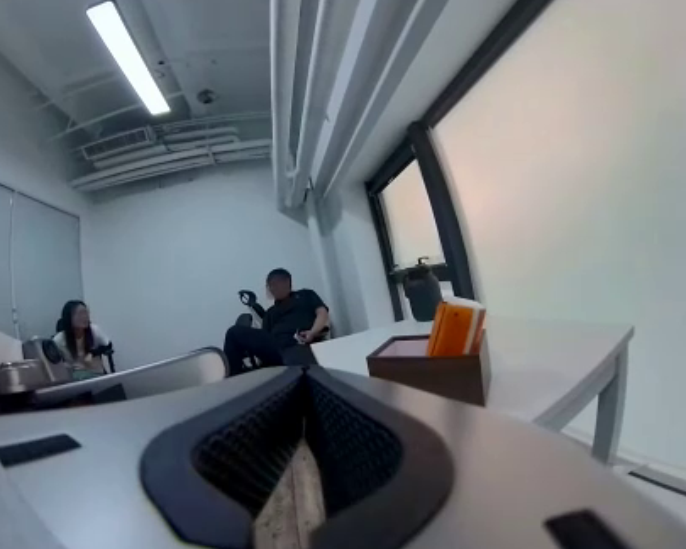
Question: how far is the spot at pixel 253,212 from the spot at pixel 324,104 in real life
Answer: 2.11 m

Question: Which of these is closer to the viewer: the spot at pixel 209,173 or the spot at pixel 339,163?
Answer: The spot at pixel 339,163

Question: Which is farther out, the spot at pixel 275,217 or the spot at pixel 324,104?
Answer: The spot at pixel 275,217

